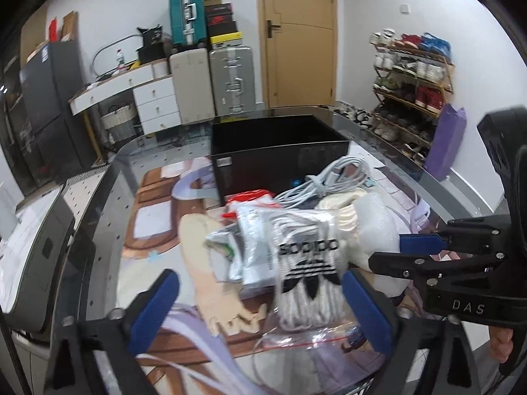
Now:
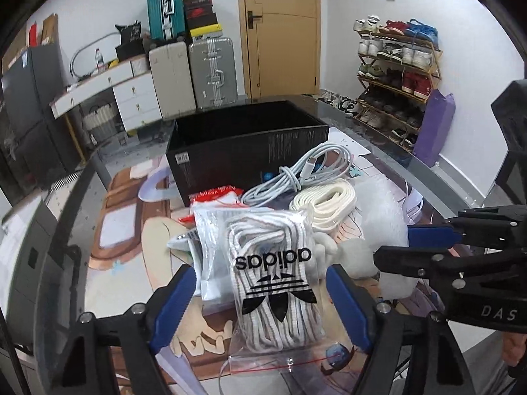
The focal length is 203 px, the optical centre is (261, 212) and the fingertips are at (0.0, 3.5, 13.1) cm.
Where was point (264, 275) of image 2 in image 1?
[301, 260]
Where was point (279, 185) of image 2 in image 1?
[306, 191]
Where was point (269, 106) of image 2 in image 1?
[296, 119]
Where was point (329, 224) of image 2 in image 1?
[349, 226]
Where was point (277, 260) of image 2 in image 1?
[311, 248]
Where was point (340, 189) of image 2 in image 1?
[358, 197]
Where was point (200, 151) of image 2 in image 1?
[241, 157]
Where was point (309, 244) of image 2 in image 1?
[337, 237]
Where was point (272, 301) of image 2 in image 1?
[306, 282]
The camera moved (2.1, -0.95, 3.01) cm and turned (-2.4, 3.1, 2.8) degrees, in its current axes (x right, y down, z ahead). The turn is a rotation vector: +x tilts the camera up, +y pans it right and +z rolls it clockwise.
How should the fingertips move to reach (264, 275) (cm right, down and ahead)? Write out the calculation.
Match in image 1: (301, 260)
Lens distortion: small
Corrected for the turn = (301, 260) rotated by (2.4, -3.1, -2.8) degrees = (291, 249)
Shift in x = 291 - 264 = 27 px
Pixels from centre = 291 - 261 = 30 px
Depth = (focal length × move right - pixels from centre × move ahead) / shift = (203 × 2.1 - 30 × 3.01) / 27 = (426.3 - 90.3) / 27 = 336 / 27 = 12.4 cm
Right of the camera ≈ 0.2 cm
Down from the camera ≈ 4.0 cm
Offset = (right, down, depth) - fingertips = (0.2, 4.0, 12.4) - (0.0, 3.5, 13.1) = (0.2, 0.5, -0.7) cm
Between the fingers? yes
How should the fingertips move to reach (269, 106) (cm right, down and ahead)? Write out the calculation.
Match in image 1: (296, 119)
Lens distortion: too large to triangulate
Depth ≈ 26.3 cm
Right of the camera ≈ 1.1 cm
Down from the camera ≈ -15.2 cm
Offset = (right, down, depth) - fingertips = (1.1, -15.2, 26.3) - (0.0, 3.5, 13.1) = (1.1, -18.7, 13.2) cm
Between the fingers? no
